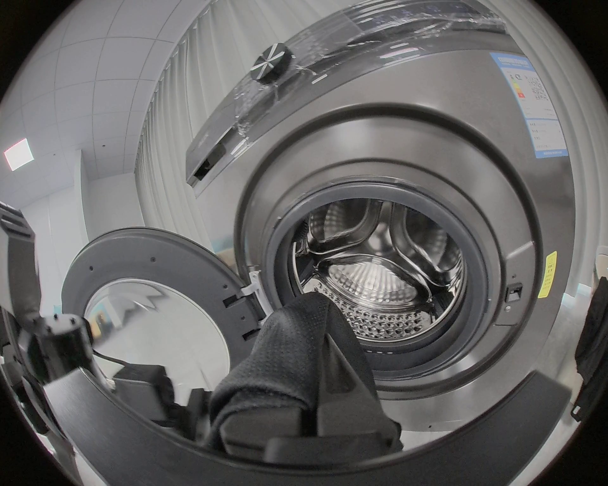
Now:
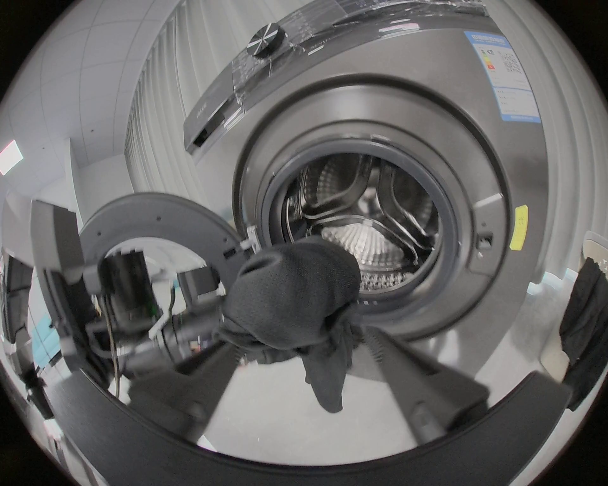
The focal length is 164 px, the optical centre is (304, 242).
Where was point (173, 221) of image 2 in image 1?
[168, 261]
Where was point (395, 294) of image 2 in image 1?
[413, 345]
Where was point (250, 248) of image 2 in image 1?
[253, 293]
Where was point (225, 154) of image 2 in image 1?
[226, 191]
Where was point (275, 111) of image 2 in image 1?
[281, 147]
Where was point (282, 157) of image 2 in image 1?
[289, 199]
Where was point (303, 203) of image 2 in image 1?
[310, 239]
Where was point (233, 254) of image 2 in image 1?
[234, 301]
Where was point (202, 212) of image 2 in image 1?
[200, 254]
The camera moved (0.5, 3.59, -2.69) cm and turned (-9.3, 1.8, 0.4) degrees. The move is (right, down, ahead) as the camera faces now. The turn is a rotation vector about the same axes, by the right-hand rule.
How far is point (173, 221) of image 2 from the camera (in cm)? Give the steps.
Same point in image 1: (168, 261)
Lens distortion: too large to triangulate
Depth by eye ≈ 24.1 cm
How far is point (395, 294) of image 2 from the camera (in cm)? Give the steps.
Same point in image 1: (413, 345)
Lens distortion: too large to triangulate
Depth by eye ≈ 29.5 cm
